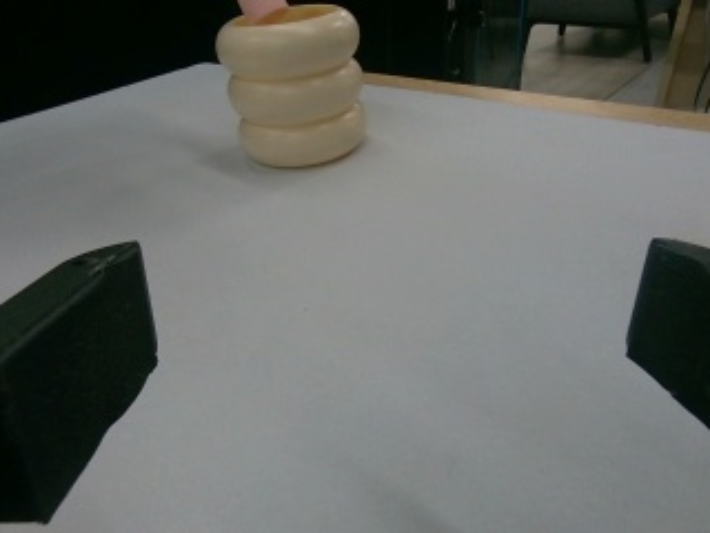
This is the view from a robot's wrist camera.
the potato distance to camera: potato not found
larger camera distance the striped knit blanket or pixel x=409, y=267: not in the image
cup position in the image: x=296, y=87
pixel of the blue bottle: not in view
